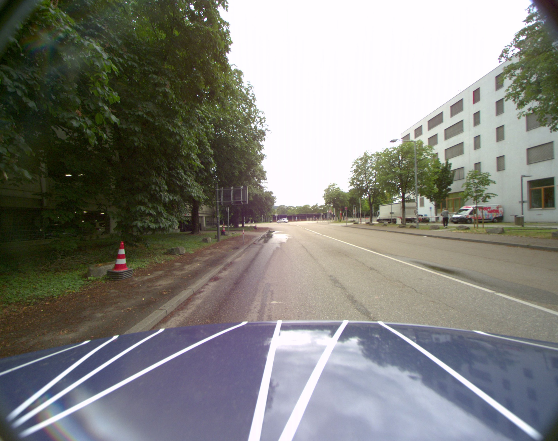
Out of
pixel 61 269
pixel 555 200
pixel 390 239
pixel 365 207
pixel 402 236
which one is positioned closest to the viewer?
pixel 61 269

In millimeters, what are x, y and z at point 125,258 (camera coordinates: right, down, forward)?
(-5634, 1316, 7135)

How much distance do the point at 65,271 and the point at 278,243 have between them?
10598 mm

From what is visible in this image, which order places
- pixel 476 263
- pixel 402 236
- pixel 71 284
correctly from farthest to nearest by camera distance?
pixel 402 236, pixel 476 263, pixel 71 284

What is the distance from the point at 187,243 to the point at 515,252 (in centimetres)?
1648

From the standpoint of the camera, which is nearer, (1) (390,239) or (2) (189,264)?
(2) (189,264)

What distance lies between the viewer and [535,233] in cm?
1092

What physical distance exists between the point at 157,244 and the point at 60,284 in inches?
263

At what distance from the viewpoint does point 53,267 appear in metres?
6.13

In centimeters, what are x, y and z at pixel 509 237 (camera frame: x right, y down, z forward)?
(1269, 82, 1084)

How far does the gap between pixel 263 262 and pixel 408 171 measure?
19991 millimetres

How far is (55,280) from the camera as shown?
200 inches

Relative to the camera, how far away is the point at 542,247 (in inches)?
311

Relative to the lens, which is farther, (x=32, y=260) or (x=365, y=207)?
(x=365, y=207)

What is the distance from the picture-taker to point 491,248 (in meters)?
8.86

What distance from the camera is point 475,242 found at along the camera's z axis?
33.3ft

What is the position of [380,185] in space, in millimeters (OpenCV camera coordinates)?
(13220, -4803, 25679)

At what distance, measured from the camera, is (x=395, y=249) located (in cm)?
975

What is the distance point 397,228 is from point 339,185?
1404 inches

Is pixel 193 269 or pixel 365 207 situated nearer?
pixel 193 269

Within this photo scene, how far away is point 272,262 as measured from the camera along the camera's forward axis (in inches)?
311

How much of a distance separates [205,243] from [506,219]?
36616 mm

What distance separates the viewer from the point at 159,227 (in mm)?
6963
